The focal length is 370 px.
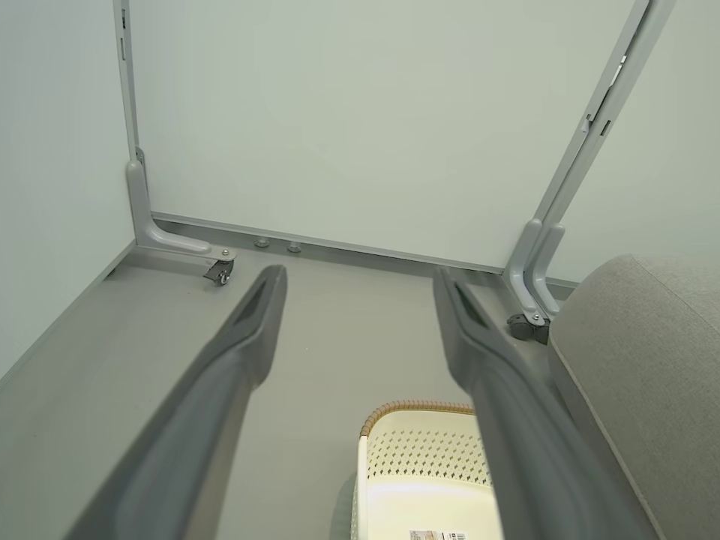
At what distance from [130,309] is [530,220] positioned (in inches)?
36.91

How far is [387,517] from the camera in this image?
509 mm

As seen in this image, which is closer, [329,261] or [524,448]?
[524,448]

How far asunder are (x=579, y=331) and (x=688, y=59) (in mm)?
627

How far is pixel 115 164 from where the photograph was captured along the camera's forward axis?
639 millimetres

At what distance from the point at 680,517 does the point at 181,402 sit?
61.2cm

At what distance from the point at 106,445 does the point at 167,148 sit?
23.42 inches

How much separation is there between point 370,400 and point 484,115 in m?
0.63

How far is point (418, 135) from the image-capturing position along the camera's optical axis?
0.80 meters

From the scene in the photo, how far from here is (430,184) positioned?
86.7 cm

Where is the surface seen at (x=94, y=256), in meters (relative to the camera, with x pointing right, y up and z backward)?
(-0.471, 0.023, -0.628)

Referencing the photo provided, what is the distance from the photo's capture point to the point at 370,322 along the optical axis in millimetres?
844

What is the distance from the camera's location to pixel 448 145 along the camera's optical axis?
2.682 ft

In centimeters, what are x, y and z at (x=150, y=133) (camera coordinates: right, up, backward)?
(-45.6, 29.8, -76.6)

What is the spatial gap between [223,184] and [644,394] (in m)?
0.87

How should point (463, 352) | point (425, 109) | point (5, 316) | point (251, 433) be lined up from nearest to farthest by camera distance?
point (463, 352) → point (5, 316) → point (251, 433) → point (425, 109)

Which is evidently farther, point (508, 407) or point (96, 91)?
point (96, 91)

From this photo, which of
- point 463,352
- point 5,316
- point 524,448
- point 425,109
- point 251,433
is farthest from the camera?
point 425,109

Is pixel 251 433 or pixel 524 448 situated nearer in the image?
pixel 524 448

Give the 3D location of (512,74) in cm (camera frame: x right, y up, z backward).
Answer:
(31.3, 40.1, -74.1)

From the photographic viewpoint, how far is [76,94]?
503 mm

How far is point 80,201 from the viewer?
1.835ft

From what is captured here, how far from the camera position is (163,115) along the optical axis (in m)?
0.75
